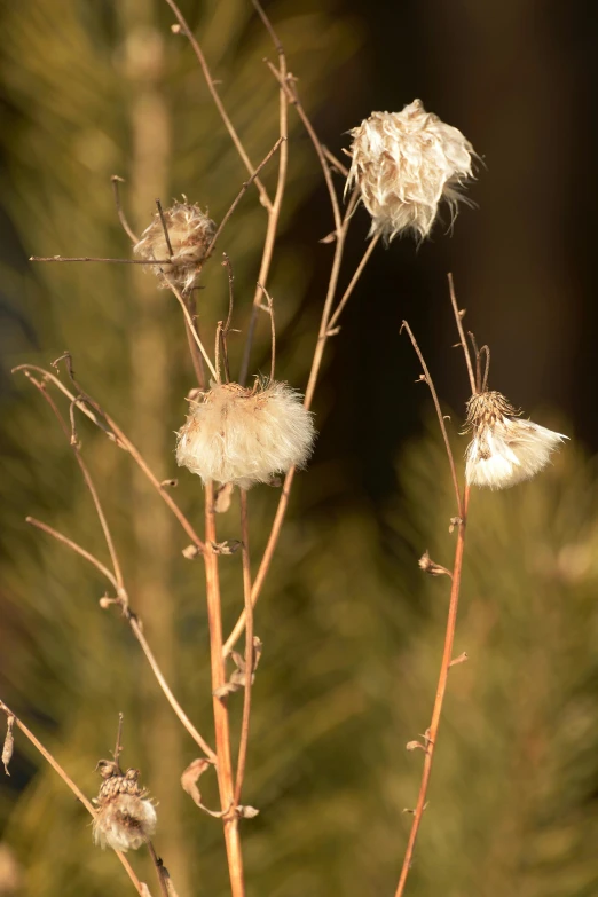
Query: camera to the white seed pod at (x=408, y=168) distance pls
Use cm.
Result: about 25.3 cm
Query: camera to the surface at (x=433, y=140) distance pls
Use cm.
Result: about 25.6 cm
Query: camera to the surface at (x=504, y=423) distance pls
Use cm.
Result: about 24.1 cm
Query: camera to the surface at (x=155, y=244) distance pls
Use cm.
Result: about 25.2 cm
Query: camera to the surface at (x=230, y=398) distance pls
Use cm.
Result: about 23.7 cm
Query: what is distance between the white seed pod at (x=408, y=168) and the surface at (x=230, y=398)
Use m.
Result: about 0.053 m
